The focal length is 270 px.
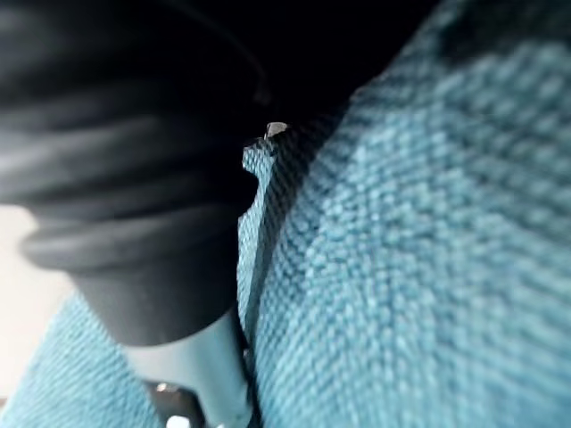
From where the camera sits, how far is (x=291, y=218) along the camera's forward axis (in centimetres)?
7.1

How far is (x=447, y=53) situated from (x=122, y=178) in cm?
5.4

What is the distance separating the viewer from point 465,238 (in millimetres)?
48

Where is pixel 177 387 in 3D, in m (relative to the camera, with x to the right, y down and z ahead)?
(-0.029, 0.046, 0.075)

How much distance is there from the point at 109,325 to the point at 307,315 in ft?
0.167

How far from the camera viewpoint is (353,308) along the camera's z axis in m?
0.063

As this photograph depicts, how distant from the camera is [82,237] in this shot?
2.13 inches

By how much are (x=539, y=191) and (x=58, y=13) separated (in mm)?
70

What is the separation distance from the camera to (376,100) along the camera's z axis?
2.48 inches

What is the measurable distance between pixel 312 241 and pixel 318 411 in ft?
0.136

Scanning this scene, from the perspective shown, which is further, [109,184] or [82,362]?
[82,362]

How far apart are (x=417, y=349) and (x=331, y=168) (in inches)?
1.82

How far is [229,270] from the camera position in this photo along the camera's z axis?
0.233ft

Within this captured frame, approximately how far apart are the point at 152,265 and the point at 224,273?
0.018 meters

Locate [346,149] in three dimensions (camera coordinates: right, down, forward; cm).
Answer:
(1.7, -2.0, 6.9)

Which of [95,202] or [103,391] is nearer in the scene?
[95,202]

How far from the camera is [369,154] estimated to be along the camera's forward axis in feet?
0.209

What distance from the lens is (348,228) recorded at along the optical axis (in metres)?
0.067

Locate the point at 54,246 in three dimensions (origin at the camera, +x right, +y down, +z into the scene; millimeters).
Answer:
(-47, 4, 55)

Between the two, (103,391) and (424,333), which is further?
(103,391)

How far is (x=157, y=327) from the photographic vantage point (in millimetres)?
65
